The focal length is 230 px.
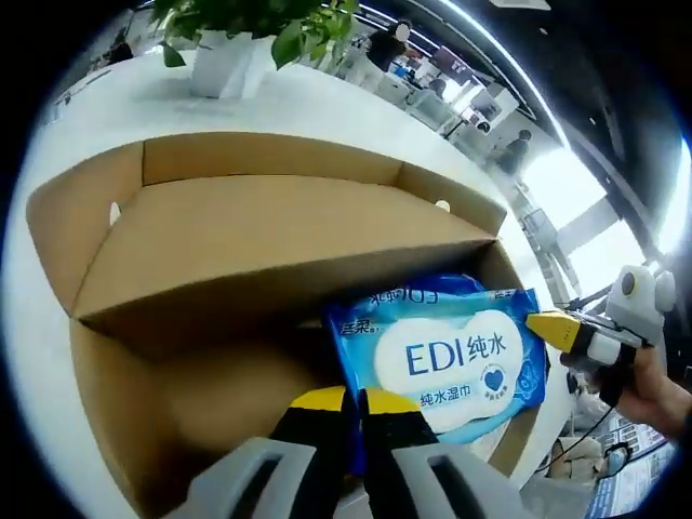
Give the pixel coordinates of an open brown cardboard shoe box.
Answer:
(270, 233)

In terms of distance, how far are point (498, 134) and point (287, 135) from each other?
18.067 feet

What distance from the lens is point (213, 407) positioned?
98 mm

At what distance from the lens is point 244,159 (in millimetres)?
157

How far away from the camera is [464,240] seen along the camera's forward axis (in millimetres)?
152

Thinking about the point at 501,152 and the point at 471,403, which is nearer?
the point at 471,403

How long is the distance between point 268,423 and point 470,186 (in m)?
0.736

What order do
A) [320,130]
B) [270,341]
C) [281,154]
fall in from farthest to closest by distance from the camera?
[320,130] → [281,154] → [270,341]

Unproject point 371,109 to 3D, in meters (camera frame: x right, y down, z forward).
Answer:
(0.042, -0.476, 0.500)

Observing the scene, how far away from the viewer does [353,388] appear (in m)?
0.104

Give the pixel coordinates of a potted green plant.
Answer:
(233, 32)

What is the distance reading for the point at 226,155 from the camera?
145 millimetres

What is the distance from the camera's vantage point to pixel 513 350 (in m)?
0.130

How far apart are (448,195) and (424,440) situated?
24.5cm

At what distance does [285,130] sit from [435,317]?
30.7 centimetres

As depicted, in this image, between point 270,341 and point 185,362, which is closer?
point 185,362

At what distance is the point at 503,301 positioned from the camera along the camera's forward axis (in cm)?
14.7

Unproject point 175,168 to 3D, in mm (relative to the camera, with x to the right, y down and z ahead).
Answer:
(-144, -90, 122)

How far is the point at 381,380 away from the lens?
11.3cm
